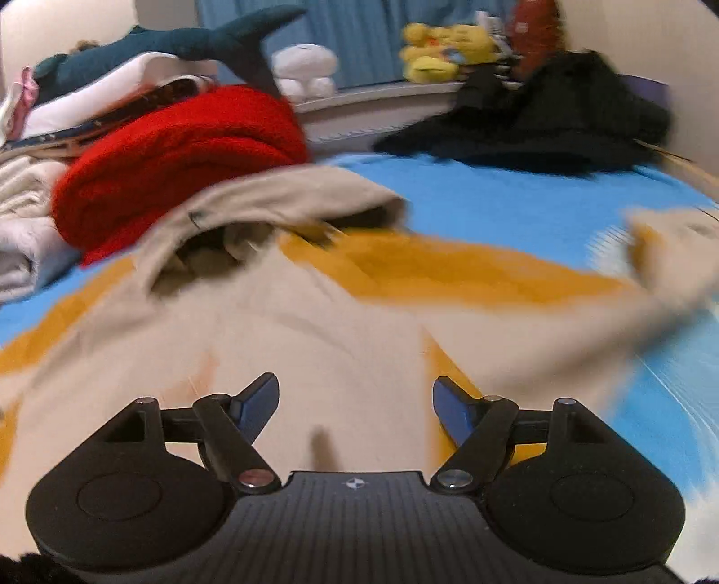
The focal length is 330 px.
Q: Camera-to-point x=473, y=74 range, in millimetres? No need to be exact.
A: 681 mm or so.
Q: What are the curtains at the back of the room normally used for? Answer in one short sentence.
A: They are used to block light and give privacy at a window.
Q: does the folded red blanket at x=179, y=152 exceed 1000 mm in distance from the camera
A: no
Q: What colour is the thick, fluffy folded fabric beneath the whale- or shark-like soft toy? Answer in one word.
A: Red
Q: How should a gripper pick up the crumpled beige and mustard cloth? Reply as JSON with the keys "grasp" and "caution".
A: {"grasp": "pinch a raised fold and lift slowly", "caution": "avoid catching the sheet underneath"}
